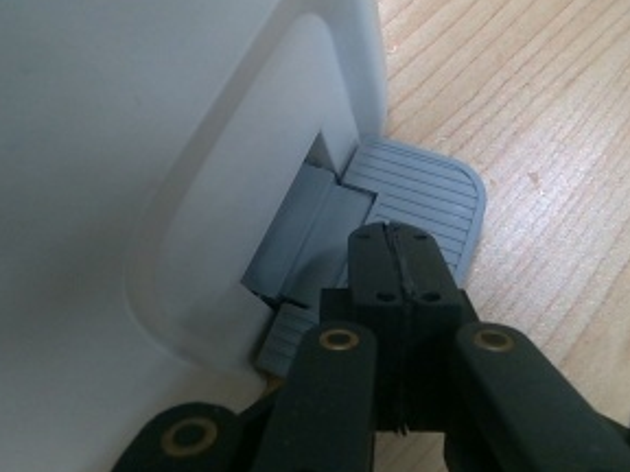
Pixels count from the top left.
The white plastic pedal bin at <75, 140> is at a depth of 5 centimetres.
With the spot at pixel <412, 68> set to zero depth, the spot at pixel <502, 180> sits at -2 centimetres.
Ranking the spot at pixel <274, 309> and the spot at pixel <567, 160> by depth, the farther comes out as the spot at pixel <567, 160>.
